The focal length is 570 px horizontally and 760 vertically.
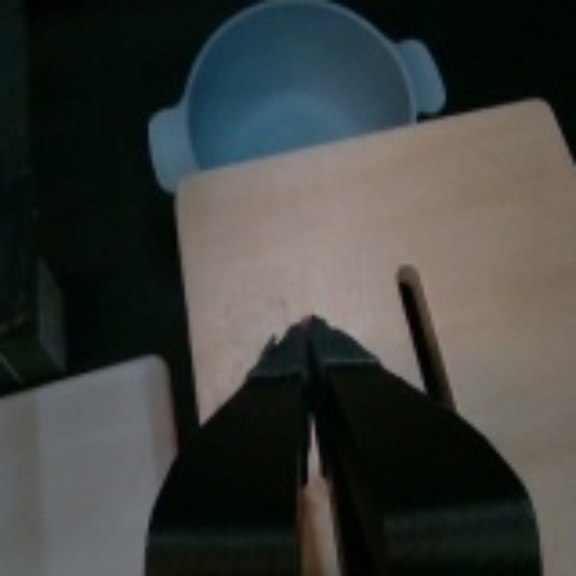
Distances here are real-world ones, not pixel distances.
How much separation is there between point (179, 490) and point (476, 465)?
1.64 inches

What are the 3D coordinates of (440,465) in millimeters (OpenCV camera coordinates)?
(21, 19, 80)

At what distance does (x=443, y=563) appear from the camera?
0.072 metres

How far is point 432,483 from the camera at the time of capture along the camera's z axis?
0.077 meters

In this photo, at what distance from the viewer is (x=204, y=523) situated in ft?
0.240

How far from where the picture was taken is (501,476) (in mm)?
78

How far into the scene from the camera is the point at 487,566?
2.83 inches

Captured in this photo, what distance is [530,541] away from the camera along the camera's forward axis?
2.84 inches

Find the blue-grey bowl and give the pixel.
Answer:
(298, 99)

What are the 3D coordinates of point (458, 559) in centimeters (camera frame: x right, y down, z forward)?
(2.2, 2.6, 7.2)

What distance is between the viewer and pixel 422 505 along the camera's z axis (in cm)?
7.4

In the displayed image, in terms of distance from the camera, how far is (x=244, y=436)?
8.9 cm
